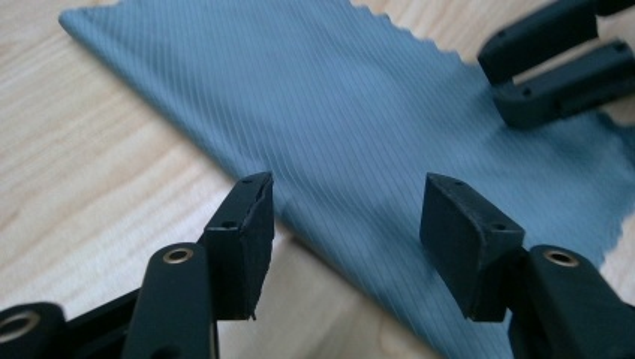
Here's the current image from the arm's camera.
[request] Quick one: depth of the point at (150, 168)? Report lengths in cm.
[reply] 13.0
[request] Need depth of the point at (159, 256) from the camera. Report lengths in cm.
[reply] 6.5
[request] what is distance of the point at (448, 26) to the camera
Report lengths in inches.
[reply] 6.7
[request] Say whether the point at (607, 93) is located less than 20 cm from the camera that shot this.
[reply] yes
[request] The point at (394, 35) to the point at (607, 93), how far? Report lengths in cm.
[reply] 9.4
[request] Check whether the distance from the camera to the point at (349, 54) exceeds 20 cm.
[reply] no
